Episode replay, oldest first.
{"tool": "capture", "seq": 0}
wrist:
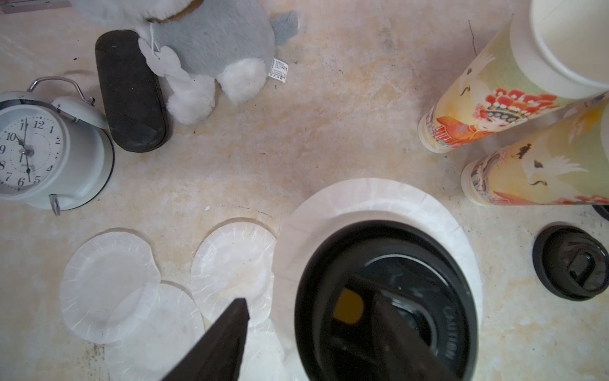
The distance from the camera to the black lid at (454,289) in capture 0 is 10 cm.
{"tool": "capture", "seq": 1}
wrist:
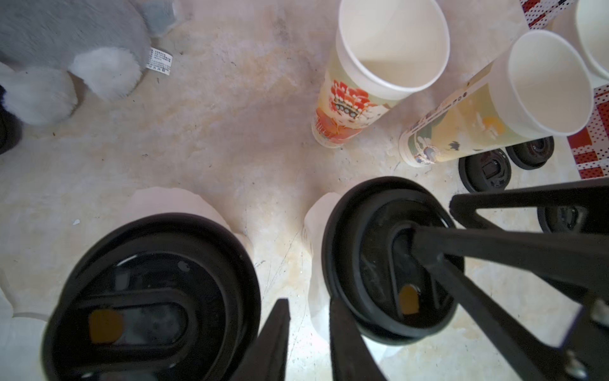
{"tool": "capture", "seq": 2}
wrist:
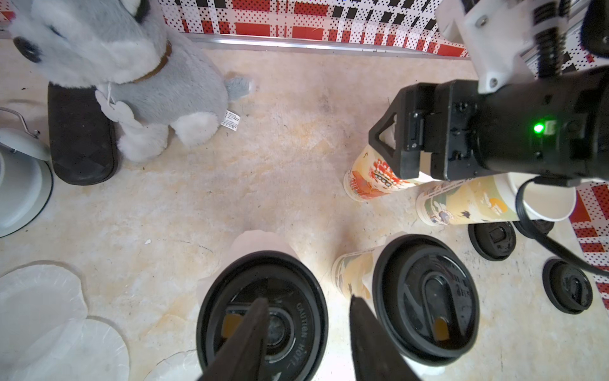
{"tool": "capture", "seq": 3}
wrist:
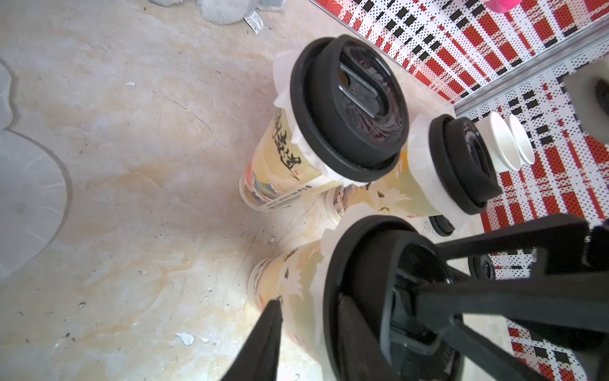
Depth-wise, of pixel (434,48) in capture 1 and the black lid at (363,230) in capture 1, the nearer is the black lid at (363,230) in capture 1.
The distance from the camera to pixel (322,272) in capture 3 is 11 cm.
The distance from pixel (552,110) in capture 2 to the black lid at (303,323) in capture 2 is 18 cm.
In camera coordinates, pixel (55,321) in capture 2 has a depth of 25 cm.
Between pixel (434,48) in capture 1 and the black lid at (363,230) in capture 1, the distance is 15 cm.
